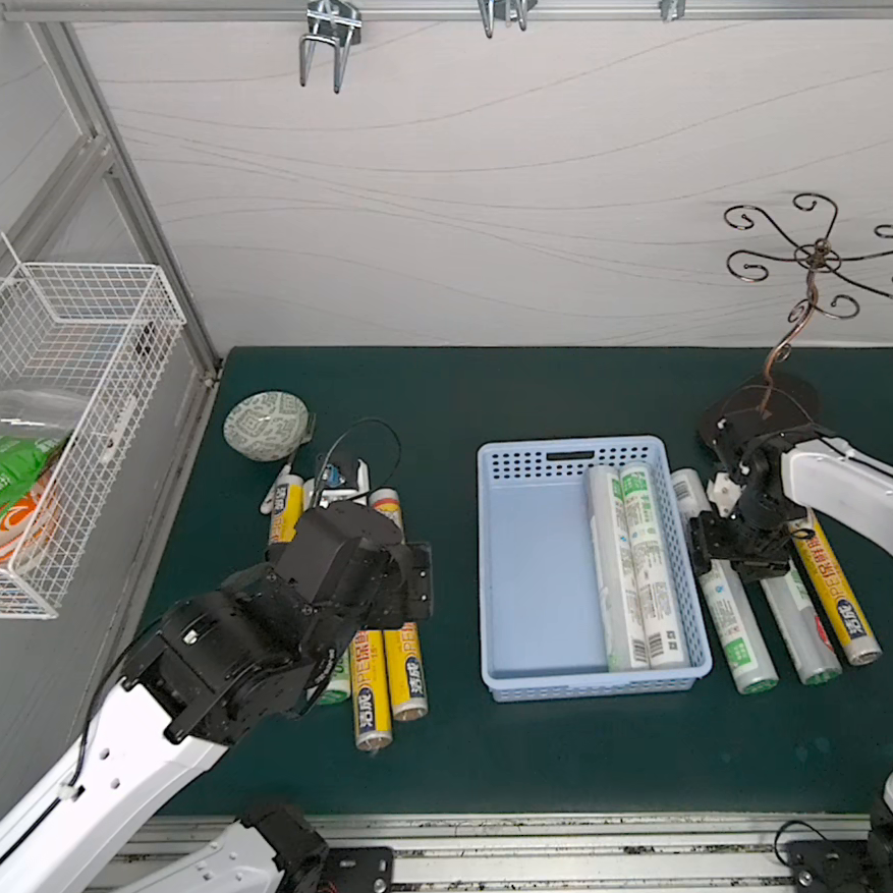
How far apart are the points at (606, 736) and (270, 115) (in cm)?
86.0
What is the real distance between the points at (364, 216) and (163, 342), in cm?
38.0
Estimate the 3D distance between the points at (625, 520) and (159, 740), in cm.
66.9
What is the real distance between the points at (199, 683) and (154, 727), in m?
0.03
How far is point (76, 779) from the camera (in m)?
0.41
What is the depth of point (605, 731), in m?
0.85
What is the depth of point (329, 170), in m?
1.00
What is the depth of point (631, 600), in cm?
91.4
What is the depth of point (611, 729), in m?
0.86
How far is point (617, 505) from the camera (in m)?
1.00
